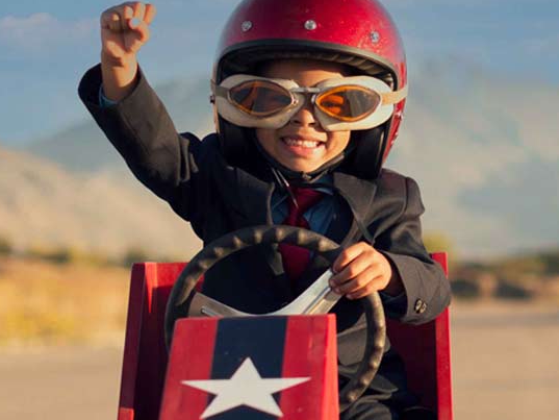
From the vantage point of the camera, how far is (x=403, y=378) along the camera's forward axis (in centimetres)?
498

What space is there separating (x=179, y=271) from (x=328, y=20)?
1.03 m

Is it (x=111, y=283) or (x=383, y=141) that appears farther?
(x=111, y=283)

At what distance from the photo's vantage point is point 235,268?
16.1 feet

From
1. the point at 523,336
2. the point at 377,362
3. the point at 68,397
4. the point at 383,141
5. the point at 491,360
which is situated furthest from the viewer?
the point at 523,336

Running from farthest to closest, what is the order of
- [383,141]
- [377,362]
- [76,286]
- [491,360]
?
[76,286] > [491,360] > [383,141] > [377,362]

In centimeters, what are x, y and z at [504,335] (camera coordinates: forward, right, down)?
(2674, 384, 214)

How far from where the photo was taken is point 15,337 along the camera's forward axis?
26.8 metres

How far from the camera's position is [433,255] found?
17.1ft

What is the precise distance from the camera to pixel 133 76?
4.65 meters

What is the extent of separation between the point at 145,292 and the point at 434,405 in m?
0.99

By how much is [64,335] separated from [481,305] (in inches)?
1342

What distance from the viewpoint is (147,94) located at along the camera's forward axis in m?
4.72

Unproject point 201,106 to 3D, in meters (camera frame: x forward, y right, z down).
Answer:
(7.50, -0.36, -0.48)

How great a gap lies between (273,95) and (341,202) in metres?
0.40

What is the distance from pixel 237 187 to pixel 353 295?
2.61 ft

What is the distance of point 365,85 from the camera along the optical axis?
4858 millimetres

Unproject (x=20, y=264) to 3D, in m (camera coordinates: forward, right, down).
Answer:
(43.12, -6.90, 1.46)

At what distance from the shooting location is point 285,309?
442 centimetres

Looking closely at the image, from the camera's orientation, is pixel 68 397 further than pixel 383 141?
Yes

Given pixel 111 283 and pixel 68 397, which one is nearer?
pixel 68 397

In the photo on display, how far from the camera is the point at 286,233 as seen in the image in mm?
4196

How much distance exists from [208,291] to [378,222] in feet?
1.87
